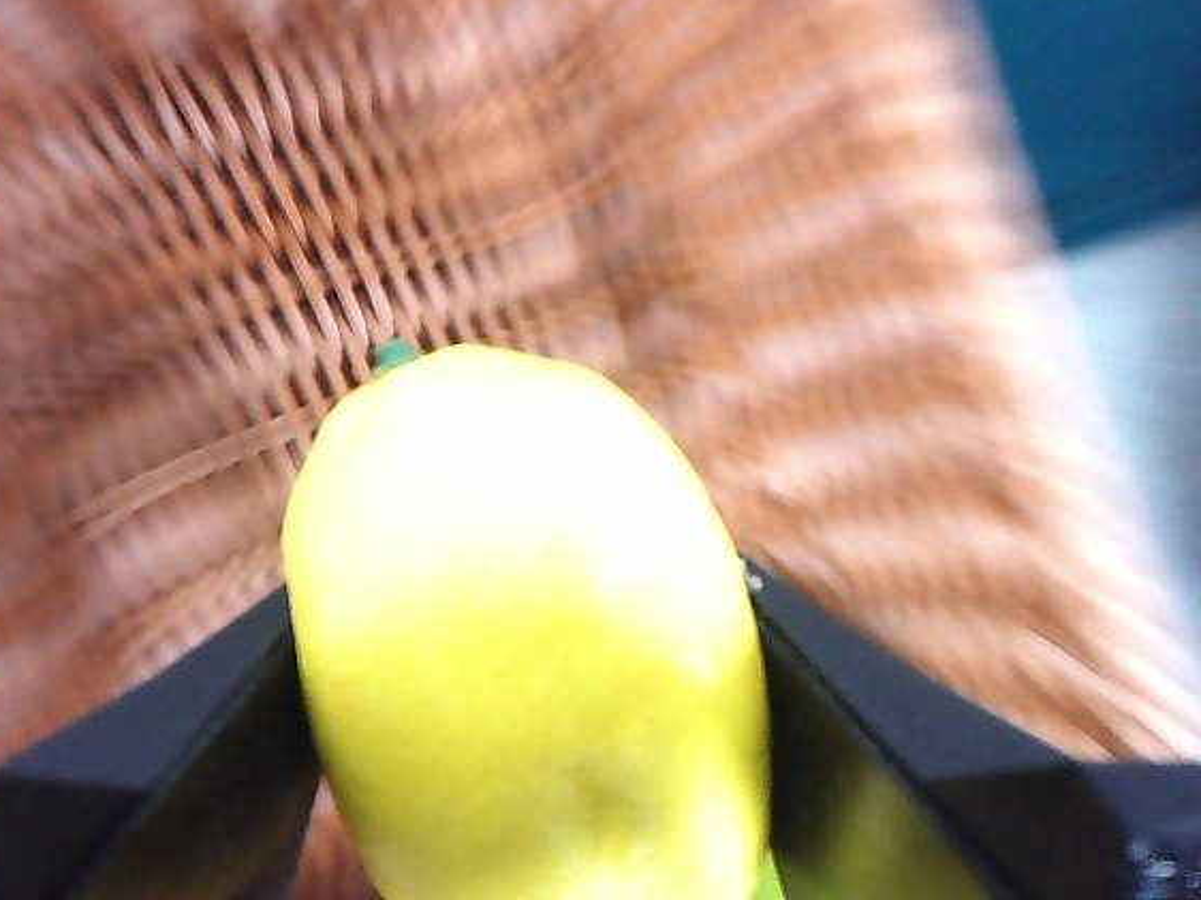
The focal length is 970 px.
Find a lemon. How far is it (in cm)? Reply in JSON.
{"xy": [524, 623], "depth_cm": 8.5}
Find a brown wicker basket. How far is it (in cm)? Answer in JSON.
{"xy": [191, 135], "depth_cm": 18.8}
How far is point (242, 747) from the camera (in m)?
0.091
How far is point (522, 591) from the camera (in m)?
0.085
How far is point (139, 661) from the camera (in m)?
0.185
